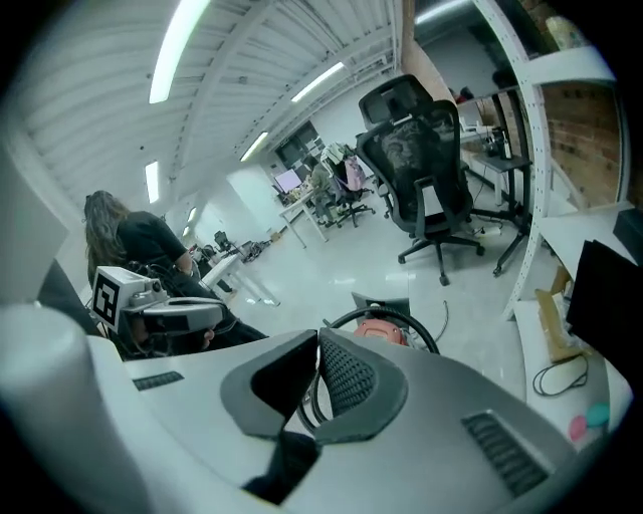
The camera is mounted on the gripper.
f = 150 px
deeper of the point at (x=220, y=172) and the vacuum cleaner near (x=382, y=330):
the point at (x=220, y=172)
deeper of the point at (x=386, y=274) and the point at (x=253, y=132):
the point at (x=253, y=132)
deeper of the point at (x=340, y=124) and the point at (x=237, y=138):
the point at (x=340, y=124)
